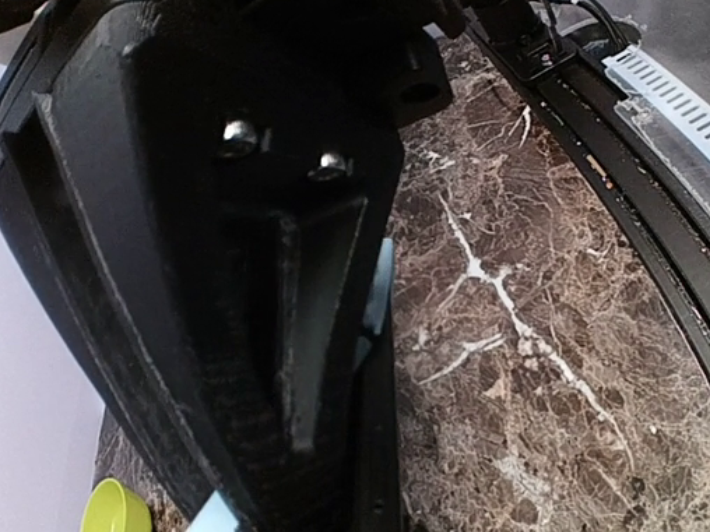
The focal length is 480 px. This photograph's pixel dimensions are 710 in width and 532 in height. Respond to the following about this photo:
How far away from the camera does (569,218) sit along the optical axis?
1.094 feet

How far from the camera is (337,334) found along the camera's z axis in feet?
0.266

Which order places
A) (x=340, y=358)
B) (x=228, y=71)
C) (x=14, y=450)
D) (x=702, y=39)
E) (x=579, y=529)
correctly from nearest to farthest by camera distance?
1. (x=228, y=71)
2. (x=340, y=358)
3. (x=579, y=529)
4. (x=702, y=39)
5. (x=14, y=450)

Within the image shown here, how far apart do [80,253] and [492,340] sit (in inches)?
11.60

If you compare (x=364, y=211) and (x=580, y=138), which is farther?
(x=580, y=138)

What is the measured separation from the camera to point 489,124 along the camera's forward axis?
449 mm

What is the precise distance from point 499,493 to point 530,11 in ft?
1.521

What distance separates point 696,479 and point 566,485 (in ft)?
0.249

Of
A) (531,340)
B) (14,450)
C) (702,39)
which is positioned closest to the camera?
(531,340)

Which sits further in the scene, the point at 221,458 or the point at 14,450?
the point at 14,450

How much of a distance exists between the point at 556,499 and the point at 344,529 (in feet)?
0.705

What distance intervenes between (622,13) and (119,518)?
2.597ft

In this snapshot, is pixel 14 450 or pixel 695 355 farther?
pixel 14 450

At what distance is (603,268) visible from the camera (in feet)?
0.968

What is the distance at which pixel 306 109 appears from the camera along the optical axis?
0.245 ft

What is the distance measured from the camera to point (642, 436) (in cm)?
22.2

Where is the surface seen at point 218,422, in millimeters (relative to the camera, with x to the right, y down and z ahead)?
(-18, 21, 60)

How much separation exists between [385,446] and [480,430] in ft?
0.753

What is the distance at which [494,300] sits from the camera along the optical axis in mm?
338

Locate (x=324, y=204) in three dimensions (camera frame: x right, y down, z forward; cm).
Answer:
(-0.6, -1.1, 8.9)

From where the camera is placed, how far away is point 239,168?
0.069m

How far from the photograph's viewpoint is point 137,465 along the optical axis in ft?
1.675

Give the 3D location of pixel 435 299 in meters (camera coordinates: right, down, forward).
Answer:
(0.063, 0.026, 0.374)
